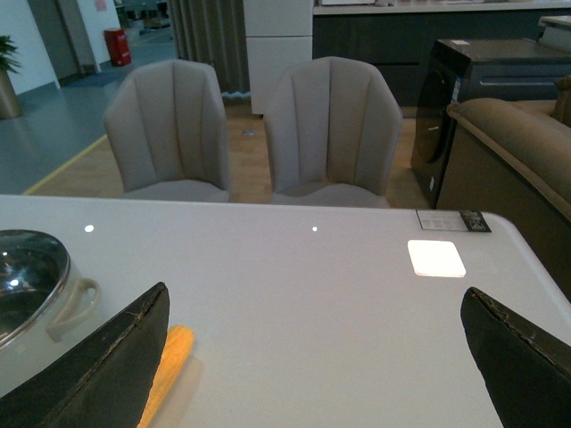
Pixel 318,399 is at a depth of 43 cm.
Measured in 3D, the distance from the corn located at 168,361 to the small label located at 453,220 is 62 cm.
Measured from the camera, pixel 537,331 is 8 cm away.
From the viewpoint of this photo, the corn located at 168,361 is 43 cm away.
